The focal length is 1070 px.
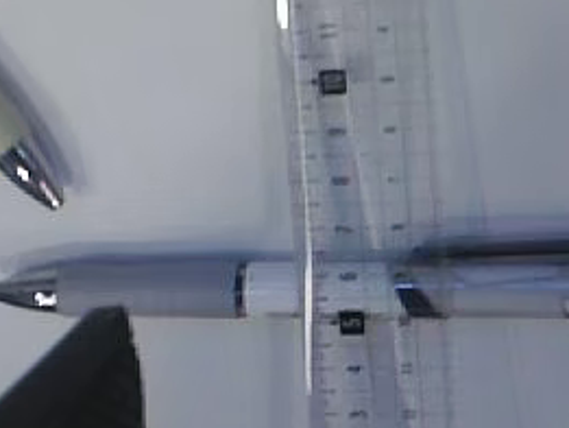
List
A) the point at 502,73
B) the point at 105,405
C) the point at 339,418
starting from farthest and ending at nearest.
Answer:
the point at 339,418 > the point at 502,73 > the point at 105,405

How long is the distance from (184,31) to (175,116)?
0.018 m

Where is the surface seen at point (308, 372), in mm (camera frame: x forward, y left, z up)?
(227, -5, -33)

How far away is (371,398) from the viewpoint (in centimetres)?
22.7

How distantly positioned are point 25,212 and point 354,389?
0.262 ft

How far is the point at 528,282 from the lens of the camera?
0.212 m

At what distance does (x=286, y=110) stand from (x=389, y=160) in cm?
2.3

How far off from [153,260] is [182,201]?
0.015 m

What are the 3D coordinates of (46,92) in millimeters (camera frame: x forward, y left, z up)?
(224, 49, 25)

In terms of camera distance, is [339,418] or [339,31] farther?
[339,418]

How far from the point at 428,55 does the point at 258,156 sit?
41 millimetres

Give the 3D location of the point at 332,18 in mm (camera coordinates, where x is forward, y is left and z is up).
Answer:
(205, -9, 38)

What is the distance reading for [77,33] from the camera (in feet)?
0.711

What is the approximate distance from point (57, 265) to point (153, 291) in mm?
25

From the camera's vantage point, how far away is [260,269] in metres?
0.225

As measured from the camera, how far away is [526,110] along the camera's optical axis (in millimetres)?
205

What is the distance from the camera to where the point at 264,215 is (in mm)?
225

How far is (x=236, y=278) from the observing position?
0.736 feet

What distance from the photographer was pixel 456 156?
212 mm

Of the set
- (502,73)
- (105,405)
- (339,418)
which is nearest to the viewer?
(105,405)

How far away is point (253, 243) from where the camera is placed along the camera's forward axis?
0.749ft

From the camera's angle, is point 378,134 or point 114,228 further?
point 114,228

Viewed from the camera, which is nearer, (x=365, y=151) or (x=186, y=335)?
(x=365, y=151)
